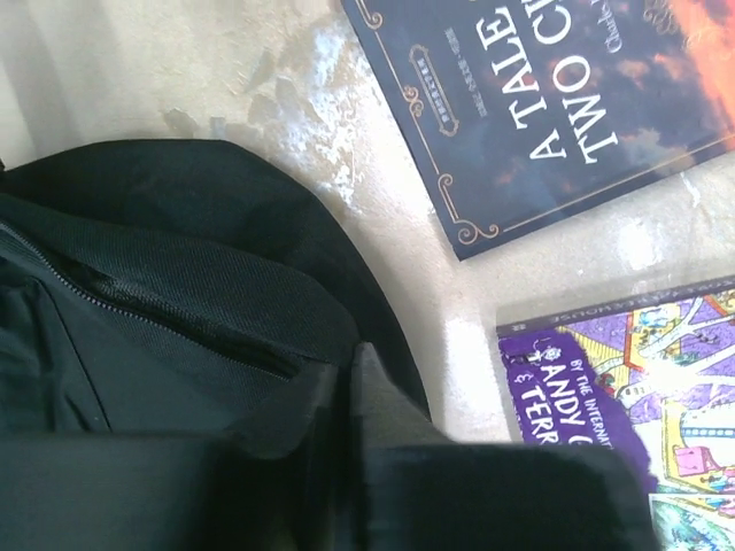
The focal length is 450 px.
[request] Does the camera see point column 453, row 46 at a greater distance than point column 441, row 413?
[reply] no
[request] Tell me the distance from the viewpoint to point column 60, row 344.
[reply] about 28.3 cm
[request] Of the two, point column 179, row 33 and point column 701, row 210, which is closest to the camera?
[reply] point column 701, row 210
[request] Estimate the distance from the camera to point column 383, row 321.
[reply] about 21.8 cm
